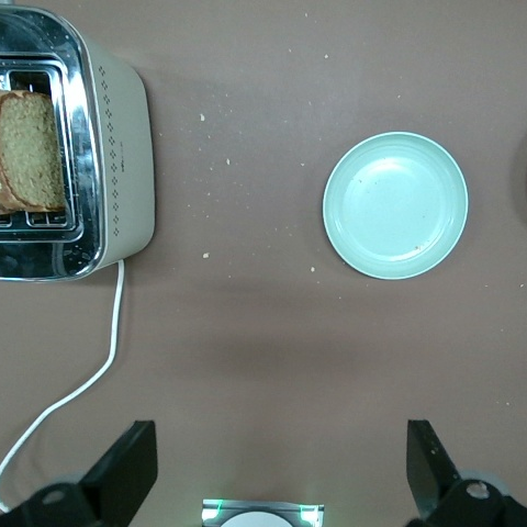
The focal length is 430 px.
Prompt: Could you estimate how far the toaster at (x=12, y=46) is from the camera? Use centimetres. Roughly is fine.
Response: 37cm

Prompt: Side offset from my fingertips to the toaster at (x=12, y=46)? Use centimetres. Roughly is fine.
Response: 25cm to the left

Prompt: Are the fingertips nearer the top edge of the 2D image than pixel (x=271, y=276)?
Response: no

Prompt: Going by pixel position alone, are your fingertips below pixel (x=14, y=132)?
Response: yes

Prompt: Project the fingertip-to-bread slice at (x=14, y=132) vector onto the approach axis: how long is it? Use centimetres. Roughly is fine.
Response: 22cm

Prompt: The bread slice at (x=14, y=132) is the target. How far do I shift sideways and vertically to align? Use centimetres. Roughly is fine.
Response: 25cm to the left and 16cm up

